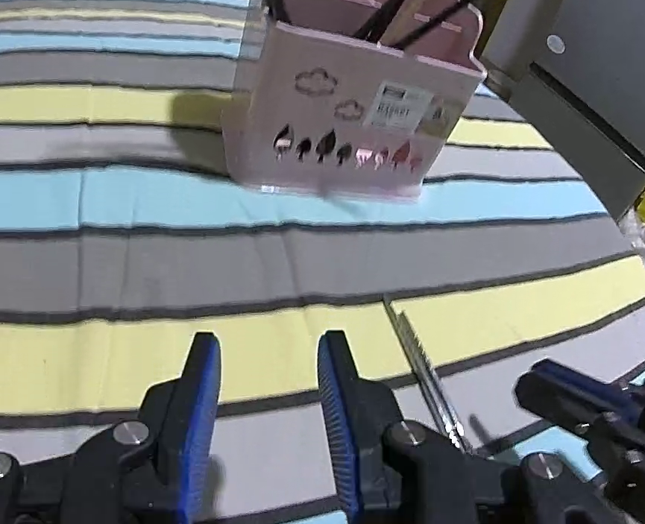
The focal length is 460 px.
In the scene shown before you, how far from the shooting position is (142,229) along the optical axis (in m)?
0.236

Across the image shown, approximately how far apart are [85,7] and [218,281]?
15.70 inches

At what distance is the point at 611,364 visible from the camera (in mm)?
293

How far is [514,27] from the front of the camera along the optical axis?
2651 mm

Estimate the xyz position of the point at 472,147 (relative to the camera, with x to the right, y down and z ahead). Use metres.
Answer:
(0.147, -0.107, 0.419)

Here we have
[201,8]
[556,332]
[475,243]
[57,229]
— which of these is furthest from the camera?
[201,8]

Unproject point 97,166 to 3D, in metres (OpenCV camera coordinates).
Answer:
(-0.137, -0.057, 0.252)

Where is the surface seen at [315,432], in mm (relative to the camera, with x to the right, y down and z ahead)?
(-2, 77, 199)

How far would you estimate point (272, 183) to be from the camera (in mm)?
291

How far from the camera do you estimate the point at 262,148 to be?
272 millimetres

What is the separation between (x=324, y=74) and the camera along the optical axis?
0.239 m

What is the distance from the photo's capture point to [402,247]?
0.972 ft

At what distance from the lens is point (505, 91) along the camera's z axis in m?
2.596

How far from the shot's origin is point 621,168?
3.407 feet

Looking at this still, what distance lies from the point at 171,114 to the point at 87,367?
0.669ft

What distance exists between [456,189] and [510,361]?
155 mm

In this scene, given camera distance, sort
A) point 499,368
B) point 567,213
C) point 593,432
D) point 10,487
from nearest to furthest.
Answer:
1. point 10,487
2. point 593,432
3. point 499,368
4. point 567,213

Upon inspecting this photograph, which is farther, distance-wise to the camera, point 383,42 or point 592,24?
point 592,24

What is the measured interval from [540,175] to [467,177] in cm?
10.7

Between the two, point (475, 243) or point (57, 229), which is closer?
point (57, 229)

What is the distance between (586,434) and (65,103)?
1.208 ft

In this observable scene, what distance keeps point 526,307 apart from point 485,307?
3.9 cm

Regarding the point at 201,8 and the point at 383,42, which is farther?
the point at 201,8
